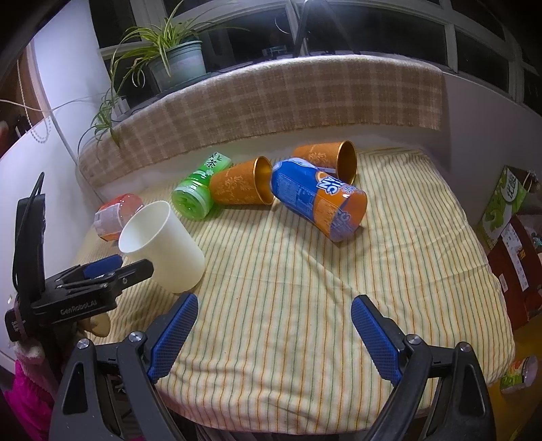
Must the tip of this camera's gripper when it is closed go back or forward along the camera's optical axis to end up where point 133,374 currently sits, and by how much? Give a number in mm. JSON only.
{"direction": "back", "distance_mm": 83}

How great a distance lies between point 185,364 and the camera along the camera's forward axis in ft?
0.58

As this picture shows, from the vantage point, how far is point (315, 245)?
245 mm

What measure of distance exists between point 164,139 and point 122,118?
380 mm

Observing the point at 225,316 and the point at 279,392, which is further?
the point at 225,316

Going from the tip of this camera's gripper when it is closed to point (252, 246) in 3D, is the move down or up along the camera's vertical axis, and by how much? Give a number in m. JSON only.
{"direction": "up", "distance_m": 0.022}

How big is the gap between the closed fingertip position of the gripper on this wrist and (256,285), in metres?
0.10

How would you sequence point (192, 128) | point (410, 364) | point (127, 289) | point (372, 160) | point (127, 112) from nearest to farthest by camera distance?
point (410, 364) → point (127, 289) → point (372, 160) → point (192, 128) → point (127, 112)

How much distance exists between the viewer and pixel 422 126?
0.910 feet

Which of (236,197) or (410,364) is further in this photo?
(236,197)

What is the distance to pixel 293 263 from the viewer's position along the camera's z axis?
0.23 metres

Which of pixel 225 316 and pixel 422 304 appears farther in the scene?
pixel 225 316

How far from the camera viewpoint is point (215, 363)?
0.17 metres

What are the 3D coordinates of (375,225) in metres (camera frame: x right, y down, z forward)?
(0.129, -0.013, 0.240)

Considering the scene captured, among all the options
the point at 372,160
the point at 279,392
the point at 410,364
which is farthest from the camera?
the point at 372,160

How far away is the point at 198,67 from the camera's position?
35.7 centimetres

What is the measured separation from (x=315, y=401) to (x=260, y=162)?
0.30 m

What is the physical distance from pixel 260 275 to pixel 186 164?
13.04 inches

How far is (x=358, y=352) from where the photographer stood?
155 millimetres

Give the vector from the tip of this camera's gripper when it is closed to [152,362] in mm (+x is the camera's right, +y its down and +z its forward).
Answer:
(-46, 11, -72)

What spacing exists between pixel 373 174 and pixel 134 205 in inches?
16.76

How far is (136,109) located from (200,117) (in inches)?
20.02

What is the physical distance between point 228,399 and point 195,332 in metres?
0.08

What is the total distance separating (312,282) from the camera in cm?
21.5

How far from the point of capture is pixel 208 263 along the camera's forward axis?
0.861ft

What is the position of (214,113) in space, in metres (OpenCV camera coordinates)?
(-0.106, -0.223, 0.327)

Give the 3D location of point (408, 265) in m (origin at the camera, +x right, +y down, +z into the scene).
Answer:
(0.150, 0.034, 0.194)
